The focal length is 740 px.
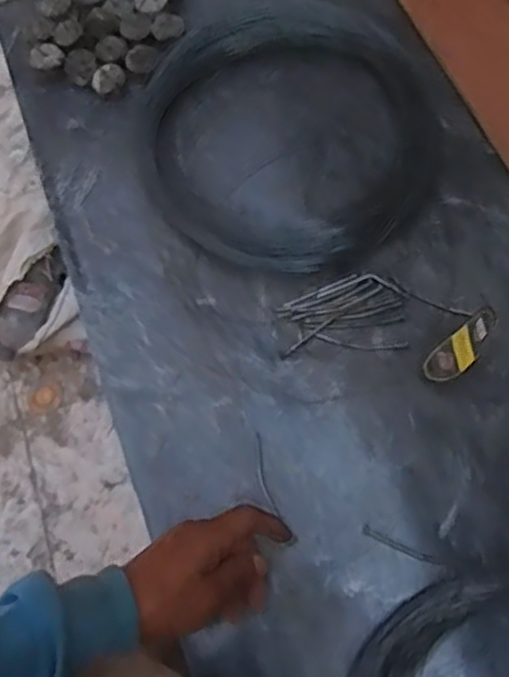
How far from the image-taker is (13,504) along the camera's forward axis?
1422 millimetres

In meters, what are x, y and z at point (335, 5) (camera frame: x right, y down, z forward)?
(0.088, -0.363, 0.784)

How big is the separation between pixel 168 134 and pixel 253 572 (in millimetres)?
445

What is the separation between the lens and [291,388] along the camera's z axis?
0.68m

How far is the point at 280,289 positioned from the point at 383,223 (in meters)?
0.12

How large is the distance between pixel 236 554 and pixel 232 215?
0.34 metres

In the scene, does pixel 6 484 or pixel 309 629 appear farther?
pixel 6 484

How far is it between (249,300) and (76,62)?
0.33m

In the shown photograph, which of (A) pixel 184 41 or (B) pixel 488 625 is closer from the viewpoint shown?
(B) pixel 488 625

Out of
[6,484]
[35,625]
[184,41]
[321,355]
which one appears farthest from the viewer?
[6,484]

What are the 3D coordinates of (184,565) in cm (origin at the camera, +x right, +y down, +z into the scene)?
(-4.6, 15.1, 51.1)

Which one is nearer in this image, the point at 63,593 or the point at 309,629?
the point at 63,593

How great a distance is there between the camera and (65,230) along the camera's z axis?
0.75 meters

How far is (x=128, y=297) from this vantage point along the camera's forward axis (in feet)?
2.36

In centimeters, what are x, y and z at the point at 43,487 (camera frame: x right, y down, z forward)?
(-39.7, 27.9, 142.8)

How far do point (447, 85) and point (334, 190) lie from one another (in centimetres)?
17.3

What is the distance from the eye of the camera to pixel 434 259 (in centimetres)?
71.0

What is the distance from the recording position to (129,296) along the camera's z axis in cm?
72.0

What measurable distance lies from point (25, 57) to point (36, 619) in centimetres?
60.0

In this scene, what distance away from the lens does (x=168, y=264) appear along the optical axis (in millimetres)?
727

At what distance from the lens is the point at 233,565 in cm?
53.4

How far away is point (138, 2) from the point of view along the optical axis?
0.80 meters

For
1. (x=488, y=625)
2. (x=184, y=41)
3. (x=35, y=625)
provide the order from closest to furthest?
(x=35, y=625) < (x=488, y=625) < (x=184, y=41)
